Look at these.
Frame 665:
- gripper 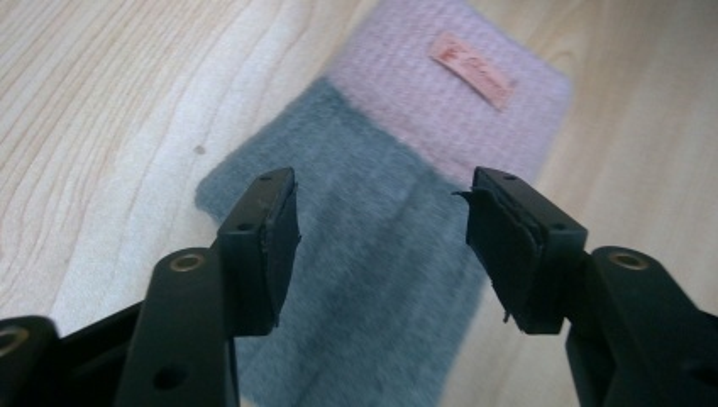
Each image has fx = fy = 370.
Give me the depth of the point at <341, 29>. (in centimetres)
16.3 centimeters or so.
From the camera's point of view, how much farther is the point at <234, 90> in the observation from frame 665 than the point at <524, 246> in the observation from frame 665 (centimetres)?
That's about 7.4 centimeters.
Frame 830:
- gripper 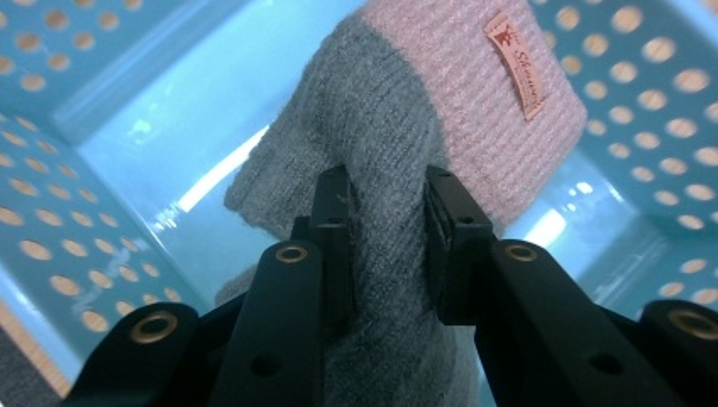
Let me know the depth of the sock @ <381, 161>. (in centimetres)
Maybe 9.8 centimeters.
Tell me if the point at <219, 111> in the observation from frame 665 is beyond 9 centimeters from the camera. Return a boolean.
True
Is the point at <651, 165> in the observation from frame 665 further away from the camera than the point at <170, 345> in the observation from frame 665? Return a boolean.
True
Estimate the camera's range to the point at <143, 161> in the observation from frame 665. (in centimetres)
That's 14.4 centimeters.
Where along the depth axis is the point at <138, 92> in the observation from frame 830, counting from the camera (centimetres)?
Depth: 19.9 centimeters.
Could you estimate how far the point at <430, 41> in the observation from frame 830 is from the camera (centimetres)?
Roughly 12.9 centimeters.
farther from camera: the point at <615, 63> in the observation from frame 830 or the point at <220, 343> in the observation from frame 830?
the point at <615, 63> in the observation from frame 830
